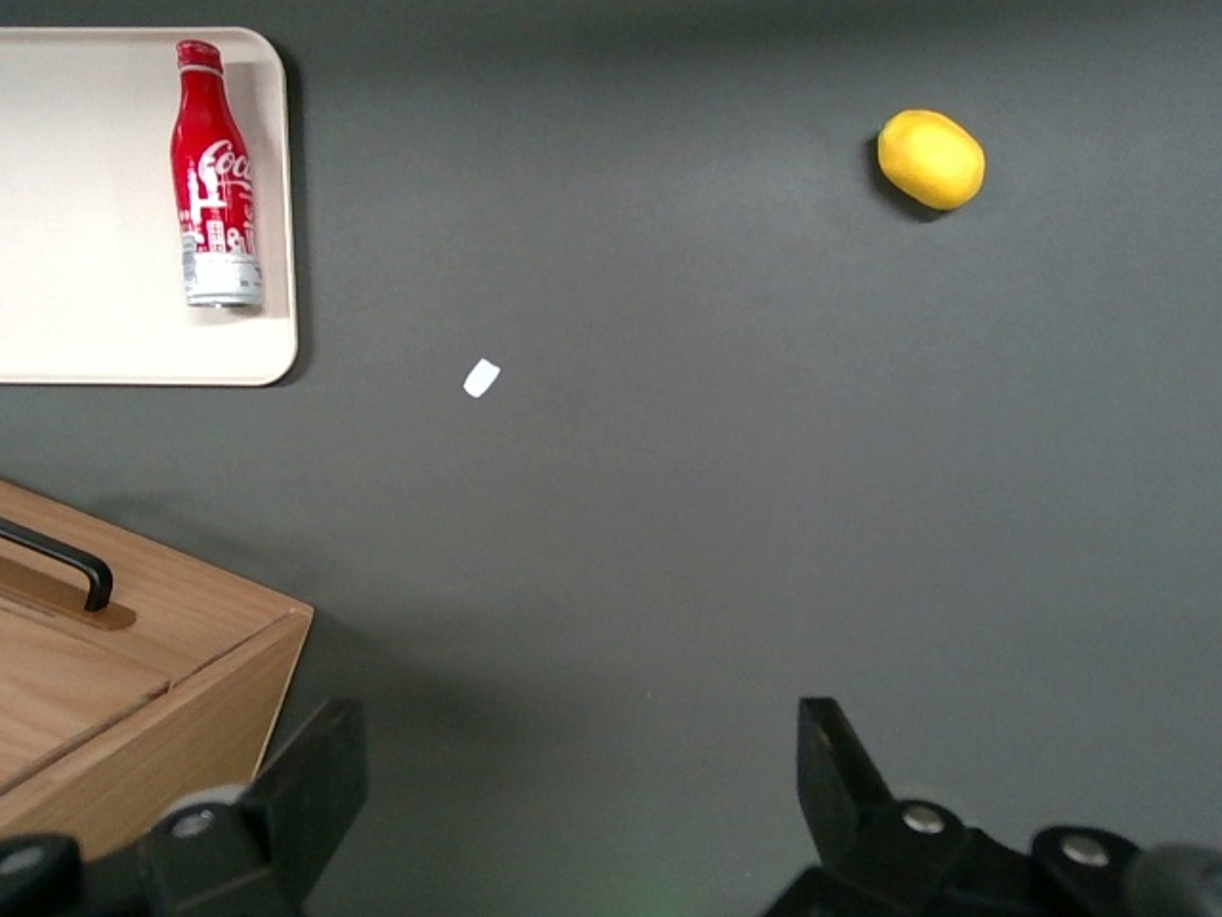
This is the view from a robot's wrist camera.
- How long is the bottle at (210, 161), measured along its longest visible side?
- 7.4 in
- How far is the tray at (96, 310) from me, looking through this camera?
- 23.0 in
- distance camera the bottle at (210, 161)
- 20.9 in
